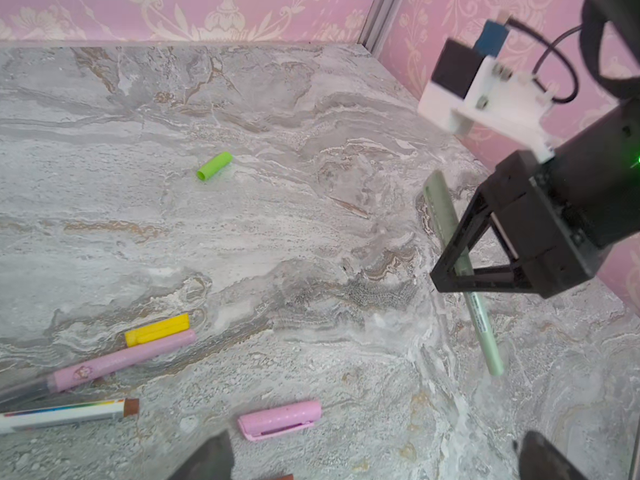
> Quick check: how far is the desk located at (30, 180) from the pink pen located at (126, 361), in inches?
6.8 in
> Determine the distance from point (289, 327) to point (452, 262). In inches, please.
6.1 in
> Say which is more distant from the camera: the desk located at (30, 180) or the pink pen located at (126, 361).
the desk
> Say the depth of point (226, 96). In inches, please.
19.0 in
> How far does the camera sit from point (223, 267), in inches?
13.3 in
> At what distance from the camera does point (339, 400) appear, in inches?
11.6 in
